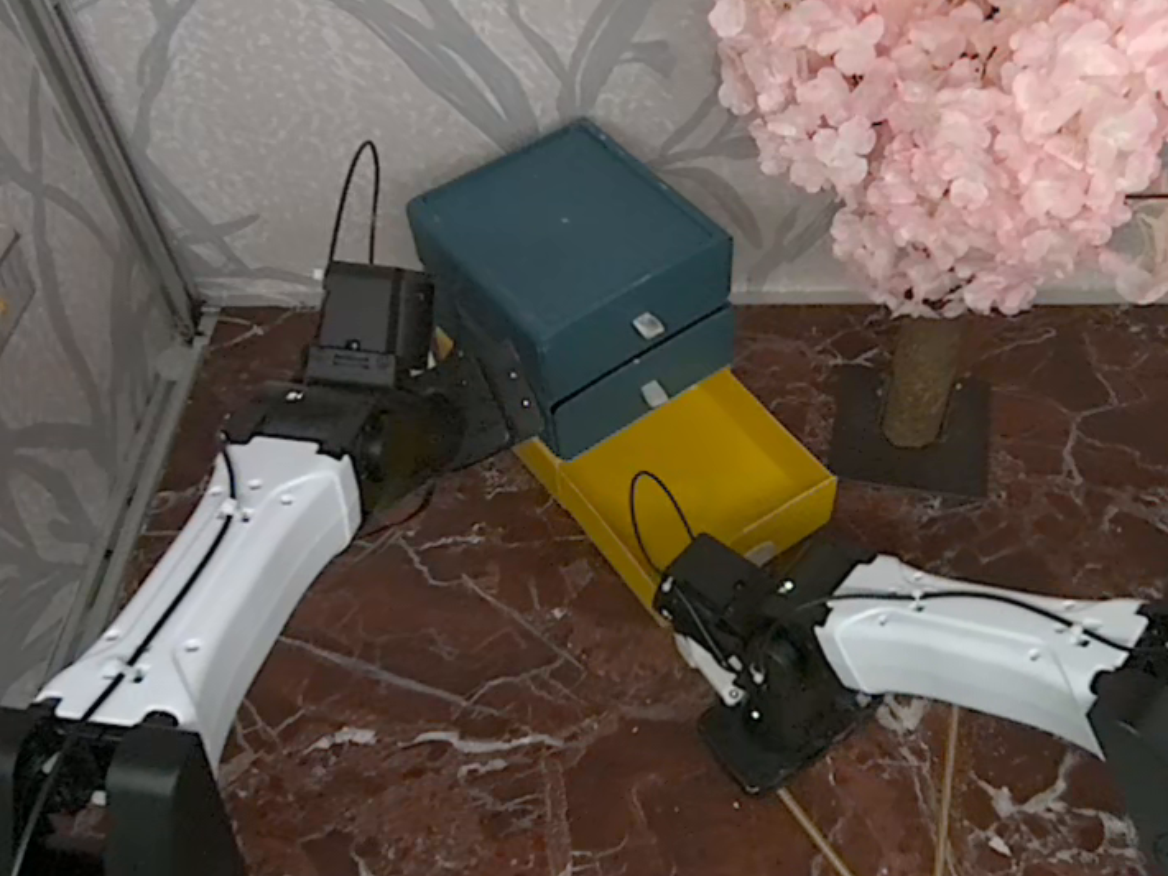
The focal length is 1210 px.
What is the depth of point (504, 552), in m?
1.047
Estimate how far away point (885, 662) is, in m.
0.642
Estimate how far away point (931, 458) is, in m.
1.107
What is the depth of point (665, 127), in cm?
112.1
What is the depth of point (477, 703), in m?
0.954
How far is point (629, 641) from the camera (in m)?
0.989
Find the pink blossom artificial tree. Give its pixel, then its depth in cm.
(1025, 56), 63.6 cm
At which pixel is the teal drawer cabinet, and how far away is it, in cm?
(617, 280), 93.5 cm
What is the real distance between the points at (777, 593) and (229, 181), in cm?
75.3
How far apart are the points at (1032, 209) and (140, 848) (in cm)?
55.7
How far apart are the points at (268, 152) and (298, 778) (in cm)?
57.0
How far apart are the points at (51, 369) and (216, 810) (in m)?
0.725
